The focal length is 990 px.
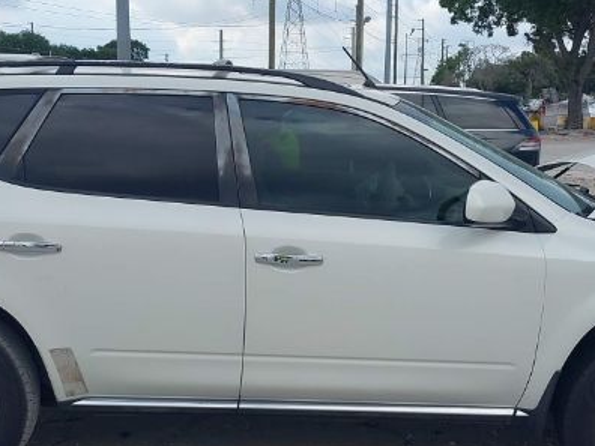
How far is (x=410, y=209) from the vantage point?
411 centimetres

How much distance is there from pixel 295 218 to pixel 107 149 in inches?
33.9

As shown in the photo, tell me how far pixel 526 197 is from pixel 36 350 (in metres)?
2.15

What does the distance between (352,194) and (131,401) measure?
1286mm

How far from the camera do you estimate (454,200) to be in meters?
4.13

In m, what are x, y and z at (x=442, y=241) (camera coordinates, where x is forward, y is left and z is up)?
(4.02, -0.59, -0.07)

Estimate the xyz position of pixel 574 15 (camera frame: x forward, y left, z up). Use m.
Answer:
(40.95, -11.36, 8.49)

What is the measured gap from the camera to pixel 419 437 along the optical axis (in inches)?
194

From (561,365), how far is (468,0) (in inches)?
1490

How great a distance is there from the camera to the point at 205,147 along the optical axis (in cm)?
419

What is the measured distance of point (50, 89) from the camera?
429 centimetres

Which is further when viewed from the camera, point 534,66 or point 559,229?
point 534,66

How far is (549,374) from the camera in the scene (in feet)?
13.3

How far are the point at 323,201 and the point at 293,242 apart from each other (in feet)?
0.77

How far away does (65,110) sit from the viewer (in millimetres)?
4256

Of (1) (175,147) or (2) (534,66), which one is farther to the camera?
(2) (534,66)

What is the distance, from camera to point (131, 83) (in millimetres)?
4300

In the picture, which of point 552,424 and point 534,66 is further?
point 534,66

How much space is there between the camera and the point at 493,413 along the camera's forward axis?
4.12 meters

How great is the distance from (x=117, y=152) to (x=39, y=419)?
1577 millimetres

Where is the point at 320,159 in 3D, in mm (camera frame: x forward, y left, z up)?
(4170, -98, 265)
